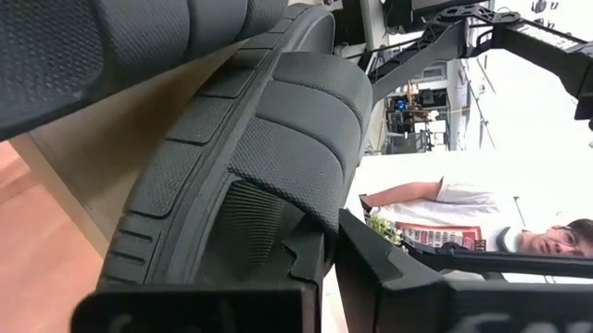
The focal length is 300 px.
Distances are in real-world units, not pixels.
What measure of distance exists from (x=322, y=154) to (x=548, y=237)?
138.1cm

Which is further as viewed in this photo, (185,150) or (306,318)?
(185,150)

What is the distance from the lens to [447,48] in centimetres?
53.3

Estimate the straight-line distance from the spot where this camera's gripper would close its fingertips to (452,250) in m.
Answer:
0.608

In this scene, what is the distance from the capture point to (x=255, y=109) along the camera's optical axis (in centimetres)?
10.4

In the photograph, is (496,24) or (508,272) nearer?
(496,24)

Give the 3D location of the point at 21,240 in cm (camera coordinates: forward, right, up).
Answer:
(20.1, -18.7, -4.8)

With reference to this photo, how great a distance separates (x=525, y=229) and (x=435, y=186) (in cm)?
37.0

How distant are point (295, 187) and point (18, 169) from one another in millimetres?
221

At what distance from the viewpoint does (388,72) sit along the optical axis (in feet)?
1.653

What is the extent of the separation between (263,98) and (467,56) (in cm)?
58.3

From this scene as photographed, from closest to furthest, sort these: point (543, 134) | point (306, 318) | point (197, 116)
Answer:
point (306, 318)
point (197, 116)
point (543, 134)

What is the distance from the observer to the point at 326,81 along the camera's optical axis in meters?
0.115

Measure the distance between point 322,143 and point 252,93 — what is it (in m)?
0.033

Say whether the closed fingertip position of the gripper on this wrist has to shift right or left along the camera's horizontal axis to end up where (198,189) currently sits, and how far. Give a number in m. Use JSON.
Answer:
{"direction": "left", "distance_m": 0.040}

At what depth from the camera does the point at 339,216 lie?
96 mm

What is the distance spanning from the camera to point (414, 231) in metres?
1.273

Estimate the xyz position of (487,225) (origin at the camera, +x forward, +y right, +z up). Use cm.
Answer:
(121.0, 76.8, -22.6)

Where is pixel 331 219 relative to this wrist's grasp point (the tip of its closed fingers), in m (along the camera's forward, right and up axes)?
(-0.019, 0.000, 0.004)

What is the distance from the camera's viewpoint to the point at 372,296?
61 mm

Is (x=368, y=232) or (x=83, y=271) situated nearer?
(x=368, y=232)

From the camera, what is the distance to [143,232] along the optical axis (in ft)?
0.271

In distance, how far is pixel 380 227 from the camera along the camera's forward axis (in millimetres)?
526

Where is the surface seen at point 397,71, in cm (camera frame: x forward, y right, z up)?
(50.8, 16.7, 16.7)

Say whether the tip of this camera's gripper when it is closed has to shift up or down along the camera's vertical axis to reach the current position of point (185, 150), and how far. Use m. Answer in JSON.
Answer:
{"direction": "up", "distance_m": 0.025}

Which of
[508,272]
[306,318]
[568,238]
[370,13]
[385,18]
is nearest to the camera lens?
[306,318]

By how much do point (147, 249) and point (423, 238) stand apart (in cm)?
132.0
